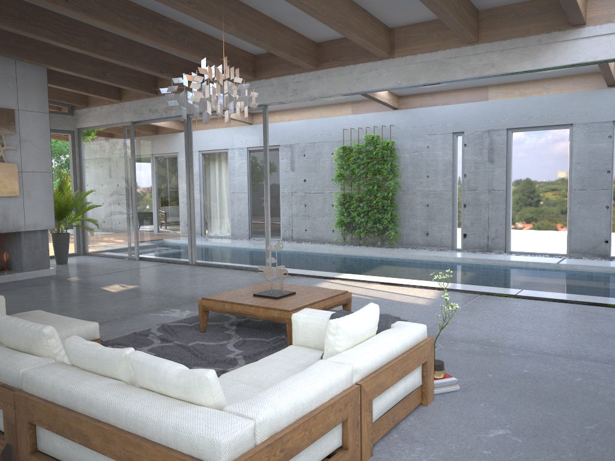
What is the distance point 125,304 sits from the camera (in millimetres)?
6556

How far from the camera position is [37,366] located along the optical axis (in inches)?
107

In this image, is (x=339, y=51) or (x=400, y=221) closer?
(x=339, y=51)

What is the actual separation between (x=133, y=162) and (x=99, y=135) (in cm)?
119

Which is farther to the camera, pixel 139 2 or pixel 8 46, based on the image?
pixel 8 46

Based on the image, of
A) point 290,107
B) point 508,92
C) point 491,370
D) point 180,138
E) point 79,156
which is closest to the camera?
point 491,370

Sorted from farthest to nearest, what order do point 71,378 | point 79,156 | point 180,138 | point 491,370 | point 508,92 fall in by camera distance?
point 79,156, point 508,92, point 180,138, point 491,370, point 71,378

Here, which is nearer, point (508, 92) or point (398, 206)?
point (508, 92)

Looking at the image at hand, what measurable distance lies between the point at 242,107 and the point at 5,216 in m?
5.65

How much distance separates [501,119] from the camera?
10.5m

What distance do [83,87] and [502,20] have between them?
287 inches

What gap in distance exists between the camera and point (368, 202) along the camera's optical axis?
12.1 meters

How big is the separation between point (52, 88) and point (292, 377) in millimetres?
9990

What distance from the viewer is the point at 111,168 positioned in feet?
35.8

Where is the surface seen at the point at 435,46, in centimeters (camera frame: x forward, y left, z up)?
(682, -163, 236)

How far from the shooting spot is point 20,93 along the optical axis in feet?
27.5

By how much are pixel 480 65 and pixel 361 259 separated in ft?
16.6

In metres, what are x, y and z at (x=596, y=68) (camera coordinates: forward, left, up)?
(9.40, -5.09, 2.86)

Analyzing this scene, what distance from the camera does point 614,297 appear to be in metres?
6.79

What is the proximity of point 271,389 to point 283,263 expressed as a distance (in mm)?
7968

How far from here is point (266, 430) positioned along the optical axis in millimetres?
2072

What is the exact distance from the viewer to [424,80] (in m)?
6.95

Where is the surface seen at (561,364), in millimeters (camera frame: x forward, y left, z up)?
(4116, -1961, -1037)
